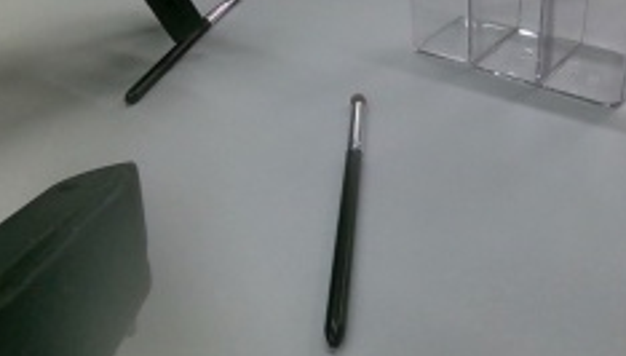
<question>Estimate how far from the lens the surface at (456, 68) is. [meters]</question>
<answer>Somewhere near 0.326 m.</answer>
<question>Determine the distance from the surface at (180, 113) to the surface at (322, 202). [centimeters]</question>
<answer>Around 11.7 cm.</answer>
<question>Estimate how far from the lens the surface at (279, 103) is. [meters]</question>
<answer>The camera is 0.325 m from the surface at (279, 103).</answer>
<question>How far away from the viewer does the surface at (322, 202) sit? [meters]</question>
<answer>Around 0.257 m.</answer>
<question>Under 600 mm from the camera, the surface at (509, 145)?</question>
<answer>yes</answer>
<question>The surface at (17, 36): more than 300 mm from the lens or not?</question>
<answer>yes</answer>
